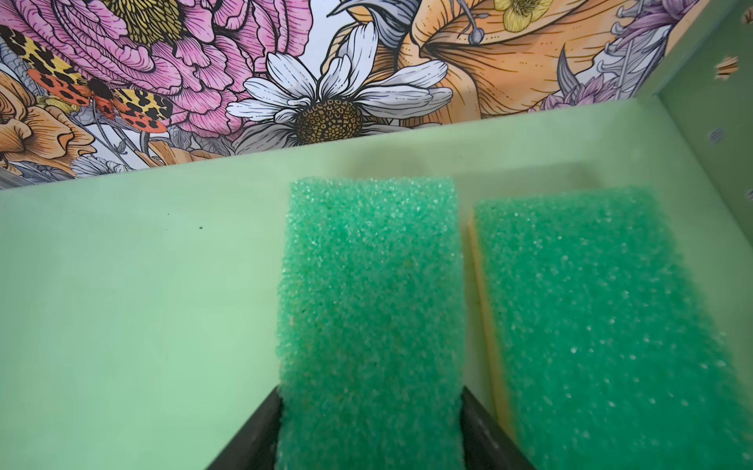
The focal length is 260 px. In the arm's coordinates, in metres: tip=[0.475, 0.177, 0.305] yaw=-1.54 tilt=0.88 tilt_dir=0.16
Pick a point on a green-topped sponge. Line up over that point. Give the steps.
Green-topped sponge: at (371, 285)
Spot straight below the gripper: (372, 395)
Gap right in the picture ≈ 0.005 m
Gap up in the picture ≈ 0.033 m
Picture right, in the arm's axes = (cos(yaw), sin(yaw)) = (cos(-1.54), sin(-1.54)) = (0.031, -1.000)
Picture up, in the arm's axes = (-sin(yaw), cos(yaw)) = (1.000, 0.031)
Move = gap right * picture right + gap up * picture up = 0.005 * (0.031, -1.000) + 0.033 * (1.000, 0.031) = (0.033, -0.004) m
Target = tip + move = (0.475, 0.177) + (0.033, -0.004) = (0.508, 0.173) m
Length of the move = sqrt(0.033^2 + (-0.004)^2) = 0.033 m
Lined up before the move (within 0.02 m)? 0.033 >= 0.02, so no
